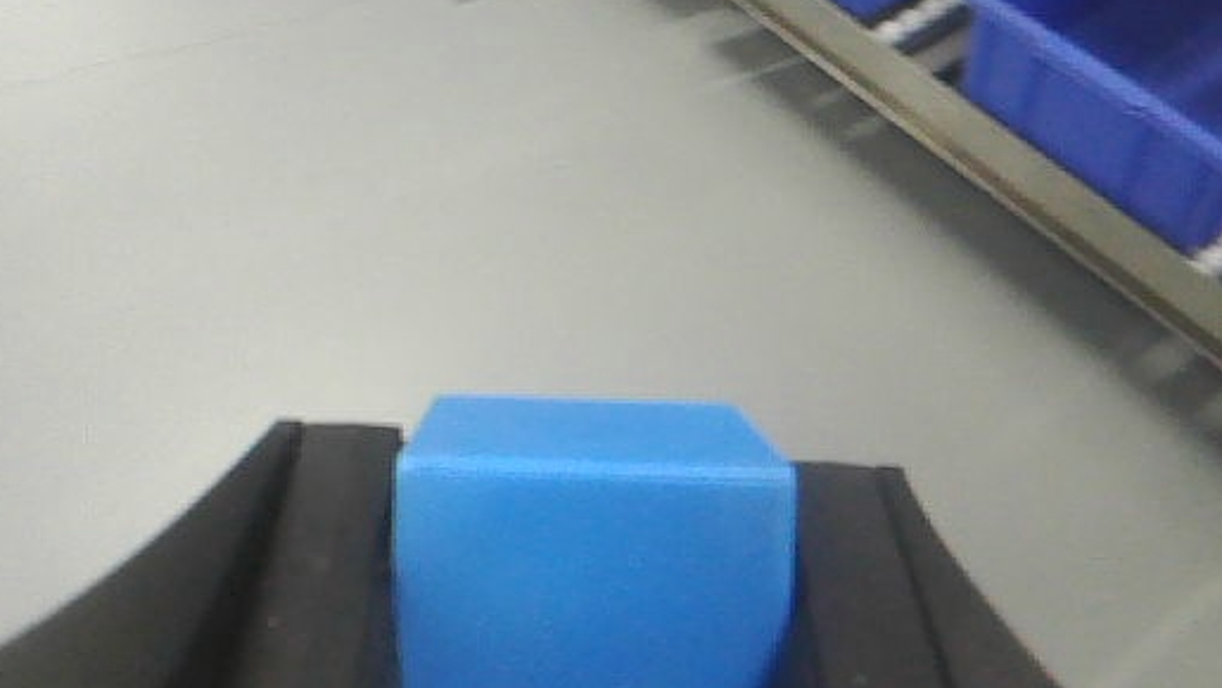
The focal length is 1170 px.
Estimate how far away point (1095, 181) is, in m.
1.248
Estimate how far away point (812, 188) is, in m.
1.582
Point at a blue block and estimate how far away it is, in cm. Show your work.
Pixel: (592, 672)
Edge pixels: (399, 624), (785, 632)
Apparent span = sqrt((785 - 399)**2 + (632 - 624)**2) = 386 px
True span ~ 3.6 cm
Depth = focal length * true span / apparent span = 1170 * 3.6 / 386 = 10.9 cm
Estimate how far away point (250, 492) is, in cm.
10.9
